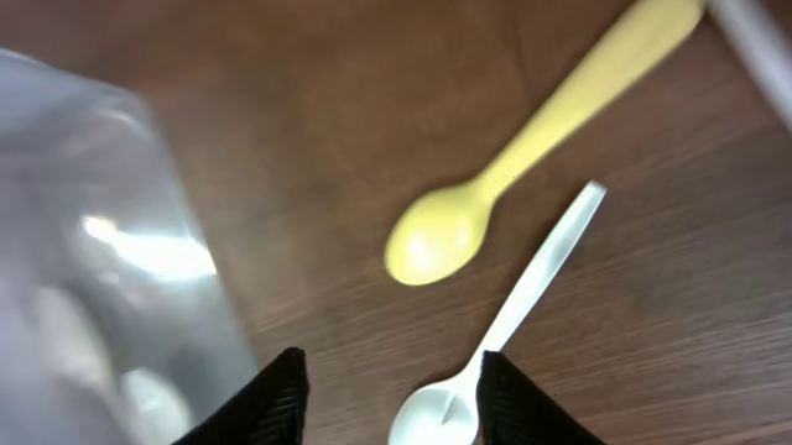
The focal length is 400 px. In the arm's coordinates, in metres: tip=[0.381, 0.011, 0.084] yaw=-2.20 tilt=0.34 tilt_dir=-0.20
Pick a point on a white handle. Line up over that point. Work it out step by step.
White handle: pixel (551, 255)
Spot straight below the gripper: (420, 278)
Gap right in the picture ≈ 0.055 m
Gap up in the picture ≈ 0.011 m
Picture right, in the arm's axes = (cos(yaw), sin(yaw)) = (cos(-2.20), sin(-2.20)) = (-0.589, -0.808)
Picture up, in the arm's axes = (-sin(yaw), cos(yaw)) = (0.808, -0.589)
Move = gap right * picture right + gap up * picture up = 0.055 * (-0.589, -0.808) + 0.011 * (0.808, -0.589) = (-0.024, -0.051) m
New position = tip + move = (0.381, 0.011) + (-0.024, -0.051) = (0.357, -0.040) m
Length of the move = sqrt((-0.024)^2 + (-0.051)^2) = 0.056 m
Lined up to begin with (within 0.02 m)? 0.056 >= 0.02, so no
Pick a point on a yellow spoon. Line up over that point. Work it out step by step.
Yellow spoon: pixel (436, 240)
Spot straight below the gripper: (420, 278)
Gap right in the picture ≈ 0.007 m
Gap up in the picture ≈ 0.018 m
Picture right, in the arm's axes = (cos(yaw), sin(yaw)) = (cos(-2.20), sin(-2.20)) = (-0.589, -0.808)
Picture up, in the arm's axes = (-sin(yaw), cos(yaw)) = (0.808, -0.589)
Move = gap right * picture right + gap up * picture up = 0.007 * (-0.589, -0.808) + 0.018 * (0.808, -0.589) = (0.010, -0.016) m
New position = tip + move = (0.381, 0.011) + (0.010, -0.016) = (0.391, -0.005) m
Length of the move = sqrt(0.010^2 + (-0.016)^2) = 0.019 m
Lined up to begin with (within 0.02 m)? 0.019 < 0.02, so yes
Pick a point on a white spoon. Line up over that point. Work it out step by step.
White spoon: pixel (436, 419)
Spot straight below the gripper: (420, 278)
Gap right in the picture ≈ 0.008 m
Gap up in the picture ≈ -0.074 m
Picture right, in the arm's axes = (cos(yaw), sin(yaw)) = (cos(-2.20), sin(-2.20)) = (-0.589, -0.808)
Picture up, in the arm's axes = (-sin(yaw), cos(yaw)) = (0.808, -0.589)
Move = gap right * picture right + gap up * picture up = 0.008 * (-0.589, -0.808) + (-0.074) * (0.808, -0.589) = (-0.065, 0.037) m
New position = tip + move = (0.381, 0.011) + (-0.065, 0.037) = (0.316, 0.048) m
Length of the move = sqrt((-0.065)^2 + 0.037^2) = 0.075 m
Lined up to begin with (within 0.02 m)? 0.075 >= 0.02, so no
